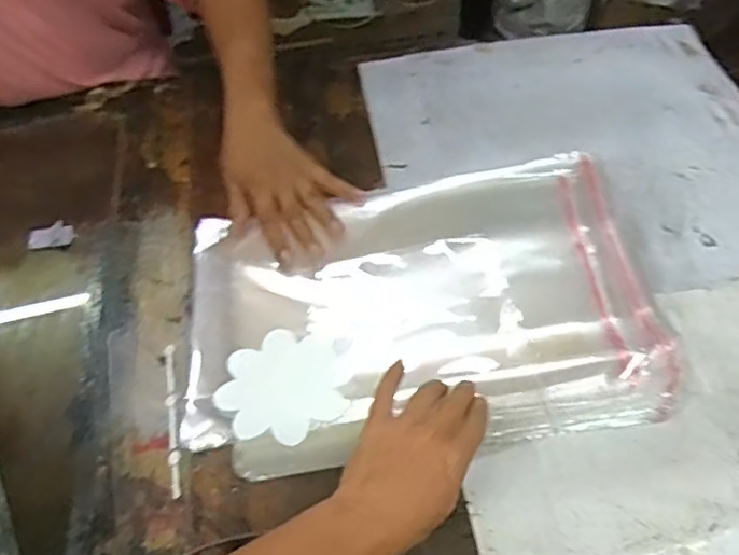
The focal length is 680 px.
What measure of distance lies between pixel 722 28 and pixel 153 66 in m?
1.821

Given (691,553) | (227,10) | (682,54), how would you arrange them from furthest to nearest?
1. (682,54)
2. (227,10)
3. (691,553)

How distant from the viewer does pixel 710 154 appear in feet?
2.586

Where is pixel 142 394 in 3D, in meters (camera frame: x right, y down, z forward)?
(-0.209, 0.113, 0.642)

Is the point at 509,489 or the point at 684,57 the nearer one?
the point at 509,489

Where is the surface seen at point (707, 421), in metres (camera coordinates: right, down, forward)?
(0.305, 0.131, 0.578)

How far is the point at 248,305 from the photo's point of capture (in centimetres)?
65.3

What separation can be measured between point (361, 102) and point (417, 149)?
0.385ft

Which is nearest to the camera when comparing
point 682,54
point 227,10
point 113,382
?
point 113,382

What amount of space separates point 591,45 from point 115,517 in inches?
32.99

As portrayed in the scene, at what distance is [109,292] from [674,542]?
592 millimetres

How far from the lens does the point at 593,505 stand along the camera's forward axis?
21.22 inches

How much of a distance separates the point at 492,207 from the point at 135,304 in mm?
380

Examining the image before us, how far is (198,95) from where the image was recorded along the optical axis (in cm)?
94.5

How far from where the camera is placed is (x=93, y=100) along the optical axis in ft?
3.049

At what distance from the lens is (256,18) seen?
0.824 meters

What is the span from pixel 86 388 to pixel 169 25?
1.311 m

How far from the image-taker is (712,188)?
75.4 centimetres

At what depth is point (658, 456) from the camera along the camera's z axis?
55.9 centimetres

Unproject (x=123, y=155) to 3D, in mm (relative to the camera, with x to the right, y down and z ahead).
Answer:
(-295, -143, 862)

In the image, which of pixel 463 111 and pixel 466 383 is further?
pixel 463 111

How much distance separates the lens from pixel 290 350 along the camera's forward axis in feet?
1.974

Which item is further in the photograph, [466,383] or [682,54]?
[682,54]
